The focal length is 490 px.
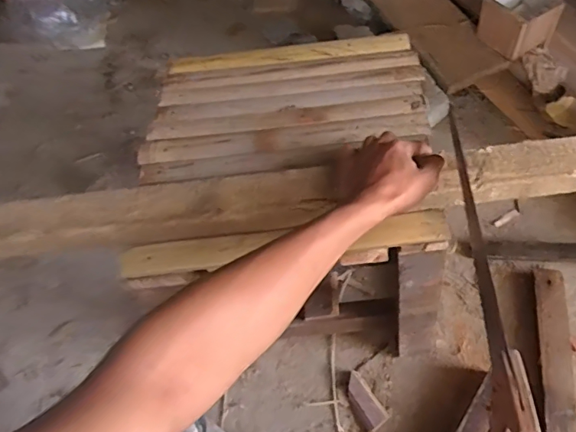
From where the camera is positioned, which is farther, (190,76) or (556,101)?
(556,101)

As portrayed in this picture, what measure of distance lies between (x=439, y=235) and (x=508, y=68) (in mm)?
775

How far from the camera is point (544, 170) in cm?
52.6

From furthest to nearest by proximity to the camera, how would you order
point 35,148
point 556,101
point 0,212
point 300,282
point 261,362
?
1. point 35,148
2. point 556,101
3. point 261,362
4. point 0,212
5. point 300,282

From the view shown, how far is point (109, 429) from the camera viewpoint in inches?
12.18

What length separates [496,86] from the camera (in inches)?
43.90

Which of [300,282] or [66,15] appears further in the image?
[66,15]

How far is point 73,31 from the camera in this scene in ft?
4.80

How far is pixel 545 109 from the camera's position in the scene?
3.407 feet

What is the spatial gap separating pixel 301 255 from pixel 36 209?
32.9 cm

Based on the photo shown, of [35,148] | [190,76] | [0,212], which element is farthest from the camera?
[35,148]

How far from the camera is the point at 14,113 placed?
4.089 ft

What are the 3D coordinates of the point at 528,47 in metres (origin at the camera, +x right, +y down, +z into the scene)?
(0.588, -0.413, 1.099)

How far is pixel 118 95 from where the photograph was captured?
1.25 m

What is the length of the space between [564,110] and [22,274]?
1.18m

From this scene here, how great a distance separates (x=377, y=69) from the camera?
0.71 m

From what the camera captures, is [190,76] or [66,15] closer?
[190,76]

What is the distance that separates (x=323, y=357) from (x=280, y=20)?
985 mm

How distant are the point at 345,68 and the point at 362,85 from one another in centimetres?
4.2

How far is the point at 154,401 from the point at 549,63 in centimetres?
115.4

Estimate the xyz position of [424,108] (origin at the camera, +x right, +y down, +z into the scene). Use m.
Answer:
(0.192, -0.151, 0.660)

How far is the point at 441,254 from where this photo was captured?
23.14 inches

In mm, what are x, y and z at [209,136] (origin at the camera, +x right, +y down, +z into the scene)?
(-99, -108, 691)
